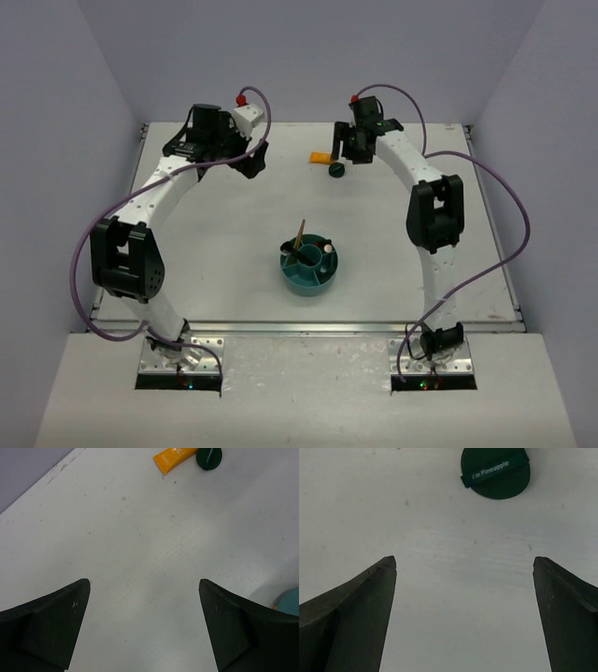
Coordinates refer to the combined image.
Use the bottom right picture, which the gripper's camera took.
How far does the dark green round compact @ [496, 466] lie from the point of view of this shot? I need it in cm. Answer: It's about 21.7cm away.
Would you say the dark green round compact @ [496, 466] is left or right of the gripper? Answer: Right.
